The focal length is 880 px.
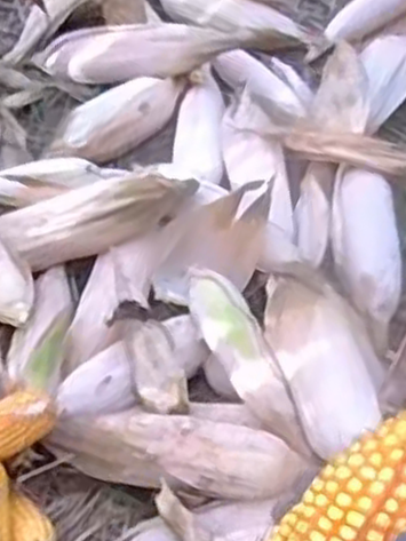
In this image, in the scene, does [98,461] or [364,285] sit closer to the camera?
[98,461]

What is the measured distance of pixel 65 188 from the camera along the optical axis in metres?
1.022

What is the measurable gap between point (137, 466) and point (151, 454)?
0.018 m

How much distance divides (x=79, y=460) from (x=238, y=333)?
20.7 cm

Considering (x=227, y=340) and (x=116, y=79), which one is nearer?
(x=227, y=340)

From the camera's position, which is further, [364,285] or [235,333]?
[364,285]

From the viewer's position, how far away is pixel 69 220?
0.981 meters

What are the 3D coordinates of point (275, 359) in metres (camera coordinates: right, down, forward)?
(0.072, 0.090, 0.887)

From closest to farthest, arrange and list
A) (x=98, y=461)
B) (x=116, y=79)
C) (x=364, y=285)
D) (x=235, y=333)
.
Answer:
(x=98, y=461), (x=235, y=333), (x=364, y=285), (x=116, y=79)

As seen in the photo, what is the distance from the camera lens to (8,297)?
3.042 feet

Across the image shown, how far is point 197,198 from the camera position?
39.95 inches

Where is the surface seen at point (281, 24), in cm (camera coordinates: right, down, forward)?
(11.3, -35.3, 129.9)

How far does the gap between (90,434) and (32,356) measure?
0.120 metres

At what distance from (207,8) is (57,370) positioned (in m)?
0.634

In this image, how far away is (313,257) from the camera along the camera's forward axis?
1.052m

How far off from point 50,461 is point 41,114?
537mm

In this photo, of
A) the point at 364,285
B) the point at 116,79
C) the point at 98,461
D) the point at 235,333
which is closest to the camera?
the point at 98,461

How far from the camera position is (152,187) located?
1.000m

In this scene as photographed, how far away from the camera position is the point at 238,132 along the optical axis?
3.679 feet

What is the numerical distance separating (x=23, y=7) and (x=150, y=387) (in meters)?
0.734

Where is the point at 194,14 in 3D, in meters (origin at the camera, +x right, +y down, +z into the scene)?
(-0.013, -0.371, 1.307)

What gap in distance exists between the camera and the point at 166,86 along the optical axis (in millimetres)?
1178

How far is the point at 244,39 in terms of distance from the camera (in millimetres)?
1154
